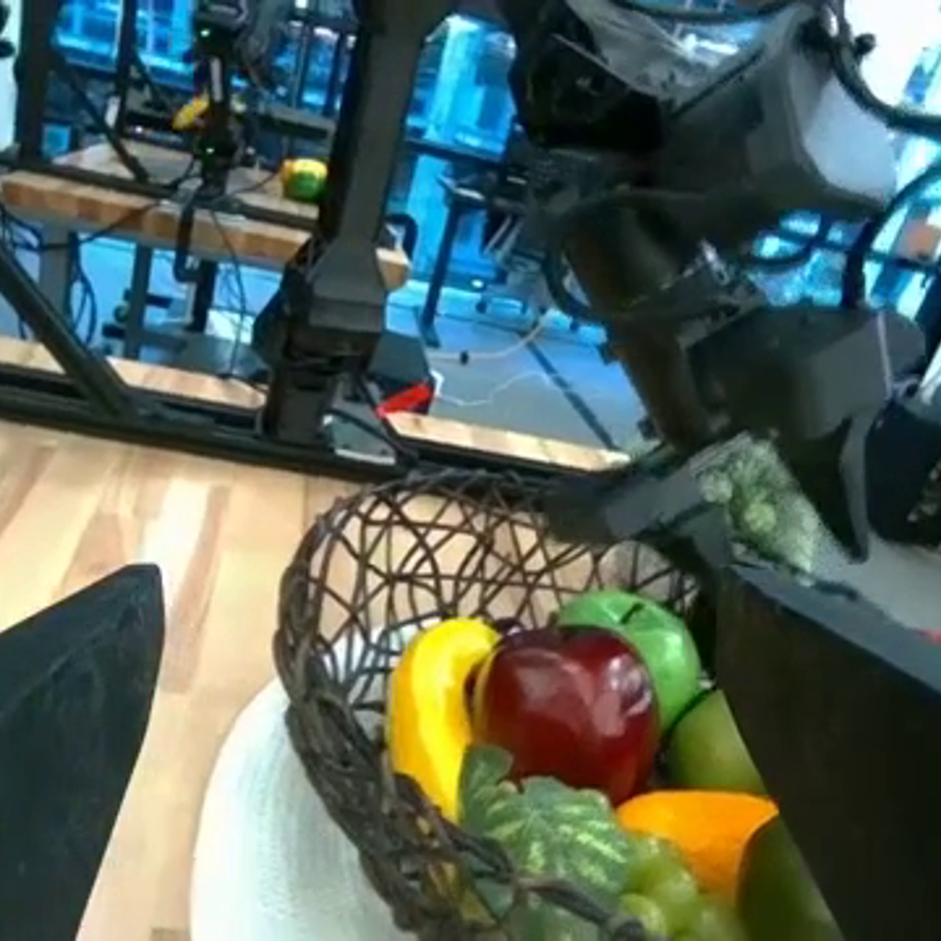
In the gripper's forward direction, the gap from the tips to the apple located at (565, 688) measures 7.6 inches.
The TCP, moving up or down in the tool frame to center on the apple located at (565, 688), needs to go 5.8 inches down.
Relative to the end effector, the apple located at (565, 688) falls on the right.
